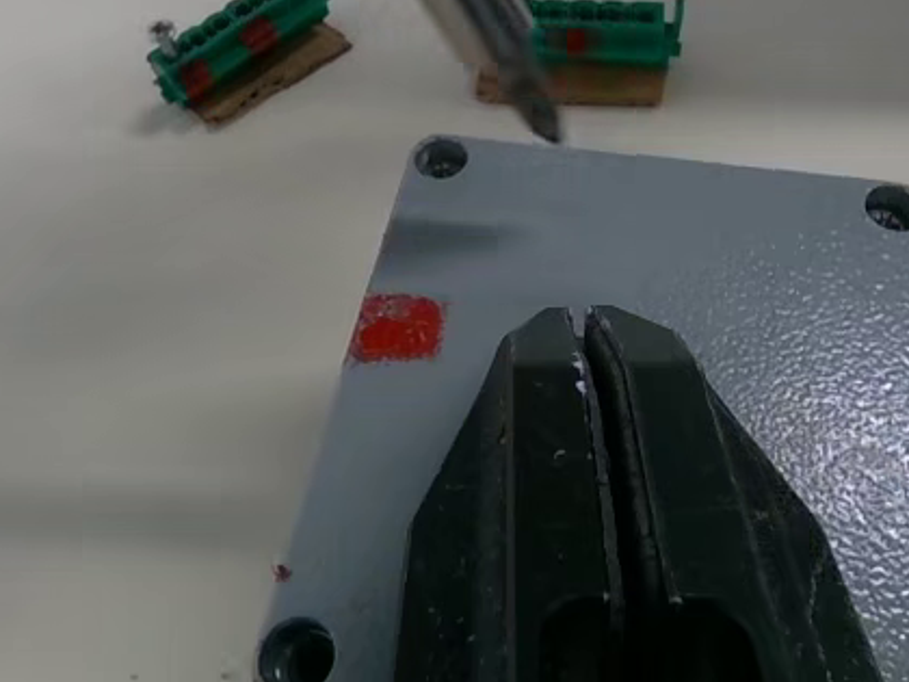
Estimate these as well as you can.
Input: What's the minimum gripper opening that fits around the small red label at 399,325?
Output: 0.4in
